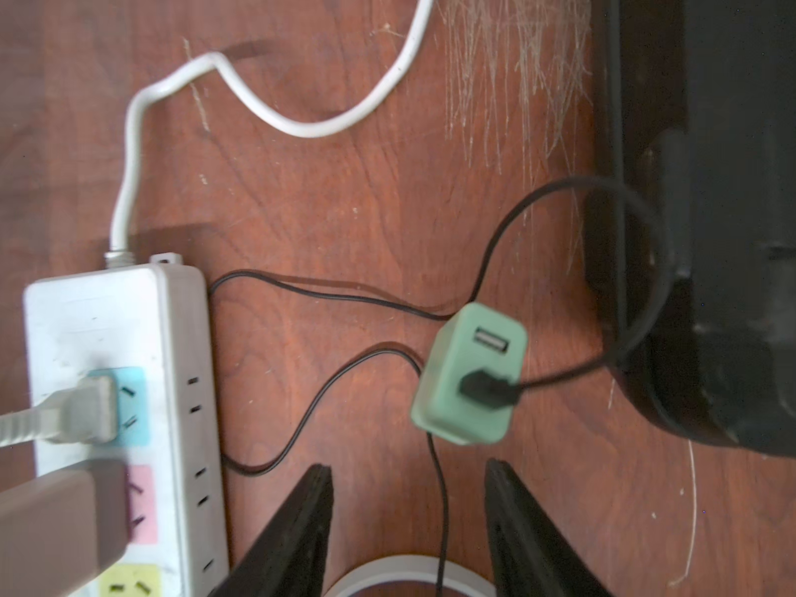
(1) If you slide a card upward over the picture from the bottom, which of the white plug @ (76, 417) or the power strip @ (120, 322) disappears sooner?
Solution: the white plug
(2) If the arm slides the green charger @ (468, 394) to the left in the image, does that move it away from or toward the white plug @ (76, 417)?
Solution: toward
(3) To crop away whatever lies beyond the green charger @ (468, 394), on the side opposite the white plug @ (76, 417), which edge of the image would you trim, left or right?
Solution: right
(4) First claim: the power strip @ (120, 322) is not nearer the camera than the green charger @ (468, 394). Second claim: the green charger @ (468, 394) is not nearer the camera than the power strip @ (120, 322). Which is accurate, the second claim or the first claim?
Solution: the first claim
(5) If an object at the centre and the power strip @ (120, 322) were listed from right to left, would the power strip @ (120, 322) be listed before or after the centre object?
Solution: after
